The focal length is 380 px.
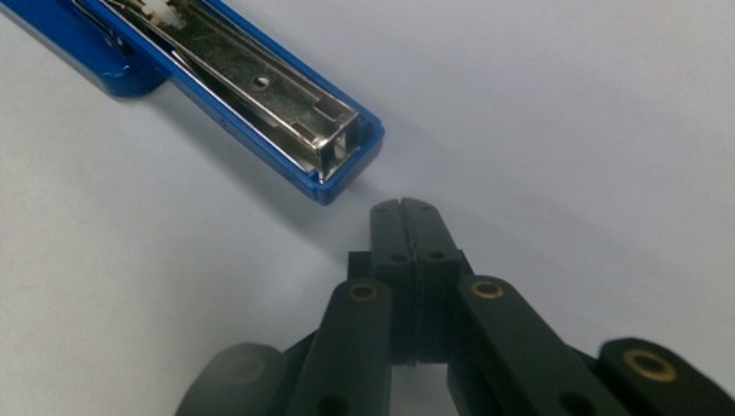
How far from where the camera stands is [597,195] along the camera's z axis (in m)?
0.117

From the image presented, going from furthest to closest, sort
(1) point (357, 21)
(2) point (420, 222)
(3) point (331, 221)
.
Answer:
(1) point (357, 21), (3) point (331, 221), (2) point (420, 222)

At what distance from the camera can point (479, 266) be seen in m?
0.109

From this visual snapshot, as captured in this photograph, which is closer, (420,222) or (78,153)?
(420,222)

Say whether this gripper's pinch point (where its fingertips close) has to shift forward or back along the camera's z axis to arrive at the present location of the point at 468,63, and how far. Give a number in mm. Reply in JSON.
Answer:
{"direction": "forward", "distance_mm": 21}

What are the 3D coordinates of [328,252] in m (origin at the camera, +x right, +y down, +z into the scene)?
(-0.011, 0.013, 0.110)

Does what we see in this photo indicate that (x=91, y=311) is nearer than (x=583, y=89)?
Yes

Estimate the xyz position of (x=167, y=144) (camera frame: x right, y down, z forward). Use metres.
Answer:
(-0.064, -0.020, 0.121)

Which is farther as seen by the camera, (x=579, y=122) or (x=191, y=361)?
(x=579, y=122)

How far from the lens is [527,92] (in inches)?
5.10

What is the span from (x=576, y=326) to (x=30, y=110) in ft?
0.601

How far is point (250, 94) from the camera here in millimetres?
101

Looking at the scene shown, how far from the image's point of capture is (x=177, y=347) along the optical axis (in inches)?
3.94

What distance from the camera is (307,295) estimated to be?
4.14 inches

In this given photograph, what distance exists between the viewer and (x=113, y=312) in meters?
0.103

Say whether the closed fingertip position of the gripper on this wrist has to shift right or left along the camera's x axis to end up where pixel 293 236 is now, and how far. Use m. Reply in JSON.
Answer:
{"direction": "left", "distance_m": 0.030}

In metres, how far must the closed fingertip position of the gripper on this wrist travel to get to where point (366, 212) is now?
0.010

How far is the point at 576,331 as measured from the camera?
10.2 centimetres

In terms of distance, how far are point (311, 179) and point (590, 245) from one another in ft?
0.276

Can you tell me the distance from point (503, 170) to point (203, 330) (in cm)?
10.0

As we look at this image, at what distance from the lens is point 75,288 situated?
0.345 feet

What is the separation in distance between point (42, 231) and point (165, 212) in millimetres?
36

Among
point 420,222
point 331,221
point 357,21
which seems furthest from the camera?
point 357,21

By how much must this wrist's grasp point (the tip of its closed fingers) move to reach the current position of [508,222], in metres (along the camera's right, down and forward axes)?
(0.034, -0.002, 0.001)

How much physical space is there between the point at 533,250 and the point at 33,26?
17.8 centimetres

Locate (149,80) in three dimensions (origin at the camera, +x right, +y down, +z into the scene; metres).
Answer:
(-0.072, -0.042, 0.125)
